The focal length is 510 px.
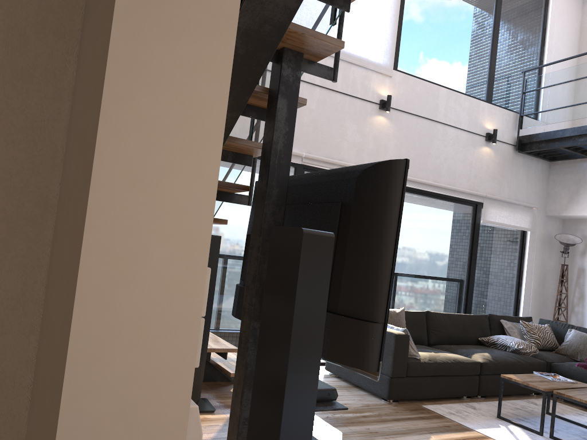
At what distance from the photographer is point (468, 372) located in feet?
15.0

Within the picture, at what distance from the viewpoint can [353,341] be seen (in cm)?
172

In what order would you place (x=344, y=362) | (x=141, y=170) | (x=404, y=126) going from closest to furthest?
(x=141, y=170) < (x=344, y=362) < (x=404, y=126)

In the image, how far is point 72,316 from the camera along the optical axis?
481mm

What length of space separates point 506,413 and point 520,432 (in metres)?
0.47

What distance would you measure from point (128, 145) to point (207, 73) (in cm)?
12

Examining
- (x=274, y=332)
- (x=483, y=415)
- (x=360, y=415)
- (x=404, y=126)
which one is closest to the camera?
(x=274, y=332)

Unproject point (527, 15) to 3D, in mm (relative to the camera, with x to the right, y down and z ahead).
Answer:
(3153, -2872, 6861)

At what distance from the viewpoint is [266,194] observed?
2.11 metres

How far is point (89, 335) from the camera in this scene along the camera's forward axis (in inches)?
19.2

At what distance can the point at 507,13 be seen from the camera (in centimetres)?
667

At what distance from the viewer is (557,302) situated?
7116 mm

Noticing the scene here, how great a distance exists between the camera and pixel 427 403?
4334mm

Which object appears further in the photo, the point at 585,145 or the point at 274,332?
the point at 585,145

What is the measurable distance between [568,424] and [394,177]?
11.8 feet

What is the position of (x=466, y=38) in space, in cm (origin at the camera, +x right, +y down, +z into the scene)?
(216, -235, 632)

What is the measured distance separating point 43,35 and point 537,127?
721cm

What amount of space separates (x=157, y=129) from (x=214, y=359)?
12.9 feet

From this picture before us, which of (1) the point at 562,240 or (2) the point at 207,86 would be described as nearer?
(2) the point at 207,86

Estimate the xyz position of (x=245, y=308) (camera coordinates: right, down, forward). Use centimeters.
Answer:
(-20, 34, 215)

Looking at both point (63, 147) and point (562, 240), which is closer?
point (63, 147)

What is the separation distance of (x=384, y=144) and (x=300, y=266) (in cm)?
483

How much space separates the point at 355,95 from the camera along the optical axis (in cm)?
544
